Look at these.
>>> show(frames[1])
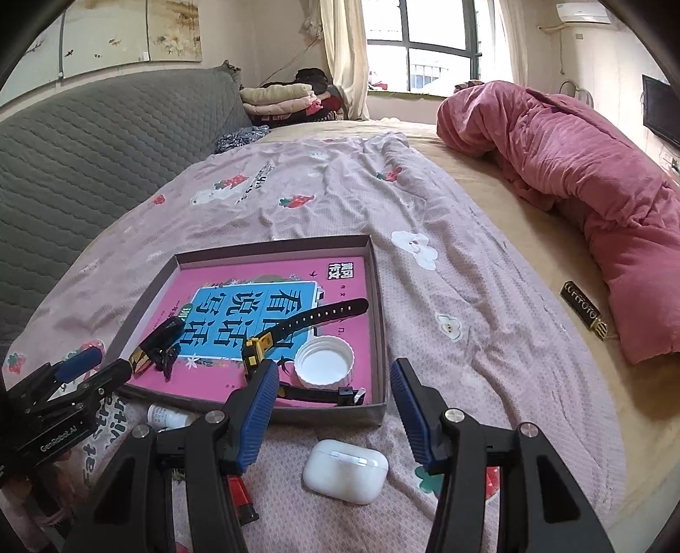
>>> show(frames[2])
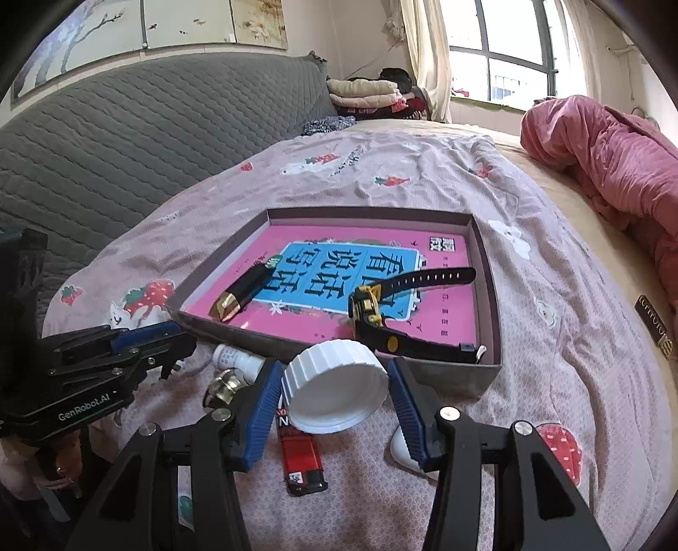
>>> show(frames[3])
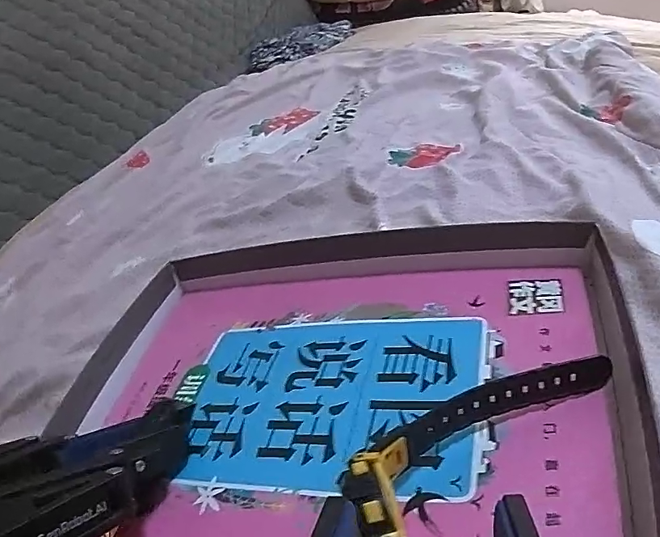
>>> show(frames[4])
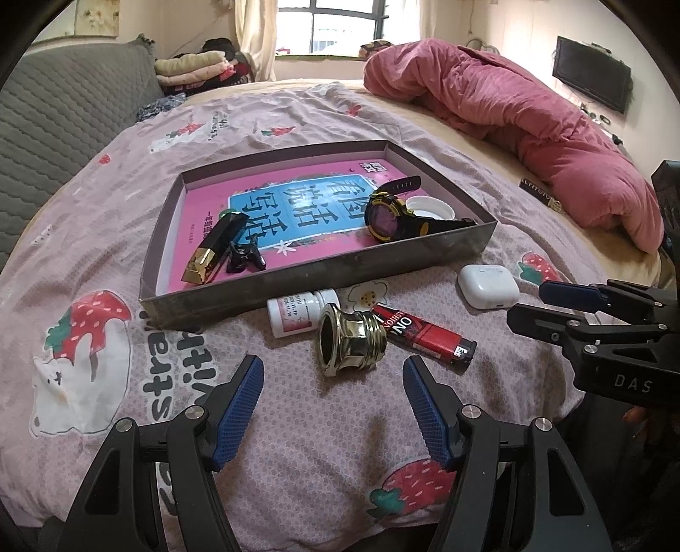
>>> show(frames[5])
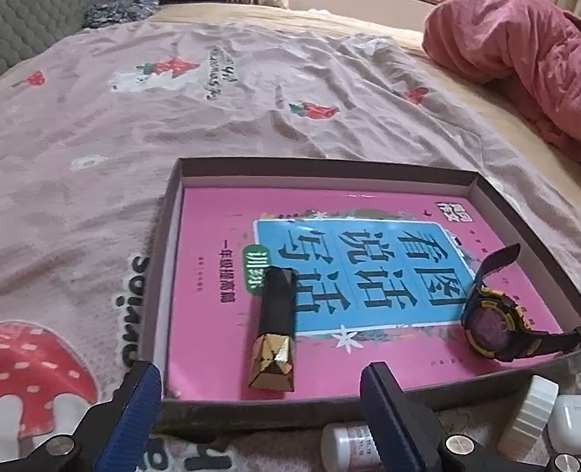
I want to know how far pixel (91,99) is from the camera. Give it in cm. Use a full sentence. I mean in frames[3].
The range from the camera to pixel (91,99) is 87.0 centimetres.
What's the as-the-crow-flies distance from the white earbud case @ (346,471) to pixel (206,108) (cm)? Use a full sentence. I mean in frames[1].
distance from the white earbud case @ (346,471) to pixel (206,108) is roughly 159.3 centimetres
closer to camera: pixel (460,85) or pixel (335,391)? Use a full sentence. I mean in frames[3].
Weighing pixel (460,85) against pixel (335,391) for camera distance, the nearer is pixel (335,391).
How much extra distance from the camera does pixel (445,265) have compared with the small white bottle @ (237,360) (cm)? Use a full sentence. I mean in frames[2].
From the viewpoint, pixel (445,265) is farther than the small white bottle @ (237,360) by approximately 6.9 centimetres.
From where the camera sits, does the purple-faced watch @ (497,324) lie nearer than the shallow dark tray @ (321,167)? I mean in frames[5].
Yes.
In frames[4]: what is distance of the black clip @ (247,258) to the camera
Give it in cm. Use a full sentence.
As far as I can tell, the black clip @ (247,258) is 19.5 centimetres from the camera.
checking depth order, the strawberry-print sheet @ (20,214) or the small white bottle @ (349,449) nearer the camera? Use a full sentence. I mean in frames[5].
Checking the strawberry-print sheet @ (20,214) against the small white bottle @ (349,449), the one with less depth is the small white bottle.
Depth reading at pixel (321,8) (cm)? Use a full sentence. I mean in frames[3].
Along the camera's viewing axis, pixel (321,8) is 175.1 centimetres out.
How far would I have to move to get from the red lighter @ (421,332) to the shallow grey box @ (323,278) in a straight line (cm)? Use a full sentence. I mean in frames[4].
Measured in 3D, the distance from the red lighter @ (421,332) to the shallow grey box @ (323,278) is 7.5 centimetres.
